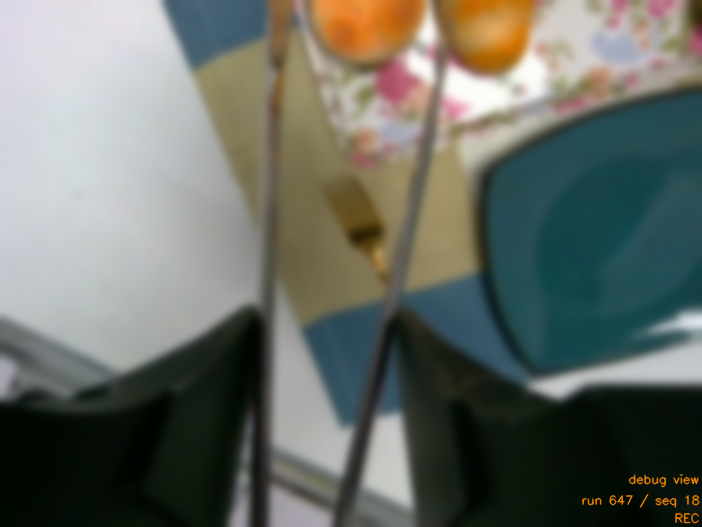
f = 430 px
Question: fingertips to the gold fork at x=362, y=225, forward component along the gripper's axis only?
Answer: 139 millimeters

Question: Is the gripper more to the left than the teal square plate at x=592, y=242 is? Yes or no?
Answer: yes

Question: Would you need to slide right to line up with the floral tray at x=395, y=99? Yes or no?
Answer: yes

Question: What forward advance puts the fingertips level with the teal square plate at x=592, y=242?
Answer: 122 millimeters

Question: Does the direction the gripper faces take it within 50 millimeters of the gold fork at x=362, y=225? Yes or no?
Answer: no

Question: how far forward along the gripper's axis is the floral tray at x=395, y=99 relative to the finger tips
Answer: 181 millimeters

